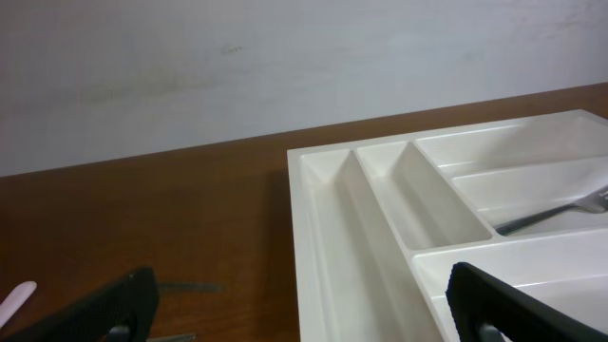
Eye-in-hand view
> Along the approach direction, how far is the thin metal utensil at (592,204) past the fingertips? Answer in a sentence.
Ignoring sideways offset, the thin metal utensil at (592,204) is ahead of the fingertips along the gripper's axis by 22.0cm.
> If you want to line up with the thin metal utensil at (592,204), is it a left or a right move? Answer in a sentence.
To center on the thin metal utensil at (592,204), the arm must translate right.
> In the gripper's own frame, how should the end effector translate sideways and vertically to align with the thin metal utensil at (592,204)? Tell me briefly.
The gripper should go 32.1cm right and 11.1cm down.
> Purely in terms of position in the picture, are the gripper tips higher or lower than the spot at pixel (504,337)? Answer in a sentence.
The gripper tips are higher in the picture.
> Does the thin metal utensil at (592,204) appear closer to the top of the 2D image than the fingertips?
Yes.
